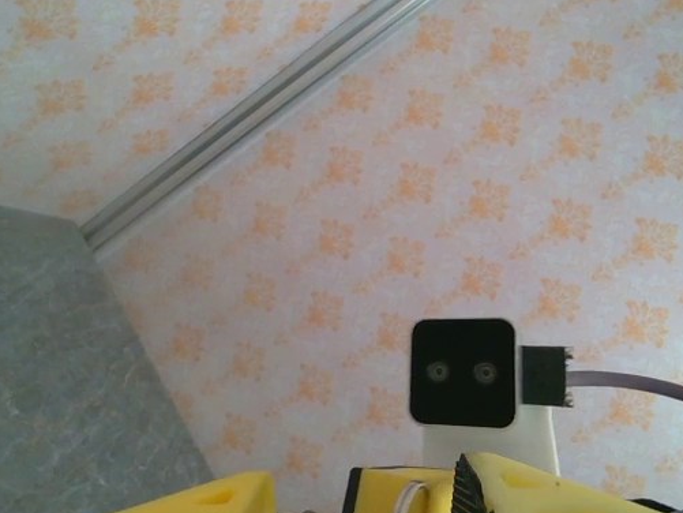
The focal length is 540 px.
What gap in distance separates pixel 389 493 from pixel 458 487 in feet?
0.143

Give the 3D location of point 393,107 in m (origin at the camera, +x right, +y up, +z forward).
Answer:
(0.066, 0.188, 0.685)

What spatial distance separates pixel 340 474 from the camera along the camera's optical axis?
25.92 inches

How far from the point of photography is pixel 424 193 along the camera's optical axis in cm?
66.5

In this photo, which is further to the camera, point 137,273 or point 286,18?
point 137,273

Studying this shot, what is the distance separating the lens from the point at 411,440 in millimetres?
640

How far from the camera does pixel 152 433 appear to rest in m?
0.604

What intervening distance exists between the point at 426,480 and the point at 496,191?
0.561m

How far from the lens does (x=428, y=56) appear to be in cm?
67.8

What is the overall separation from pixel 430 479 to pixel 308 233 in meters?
0.585

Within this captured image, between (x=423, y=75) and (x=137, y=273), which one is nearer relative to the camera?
(x=423, y=75)

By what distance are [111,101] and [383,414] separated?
1.544 ft

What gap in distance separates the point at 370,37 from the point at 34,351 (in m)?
0.523

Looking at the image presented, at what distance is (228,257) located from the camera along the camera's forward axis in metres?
0.727

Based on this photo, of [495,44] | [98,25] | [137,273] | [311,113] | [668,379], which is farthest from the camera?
[137,273]

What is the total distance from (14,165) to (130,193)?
0.542 ft

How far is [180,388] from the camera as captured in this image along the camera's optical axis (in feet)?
2.387

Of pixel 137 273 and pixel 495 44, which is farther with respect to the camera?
pixel 137 273

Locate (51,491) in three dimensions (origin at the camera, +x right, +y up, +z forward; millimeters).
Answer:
(-247, -200, 451)

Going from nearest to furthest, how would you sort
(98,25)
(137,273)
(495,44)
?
(98,25) < (495,44) < (137,273)

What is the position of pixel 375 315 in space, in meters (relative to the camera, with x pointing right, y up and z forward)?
(0.043, -0.074, 0.667)

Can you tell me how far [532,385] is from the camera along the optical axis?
189 mm

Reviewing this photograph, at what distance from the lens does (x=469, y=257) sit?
643 millimetres
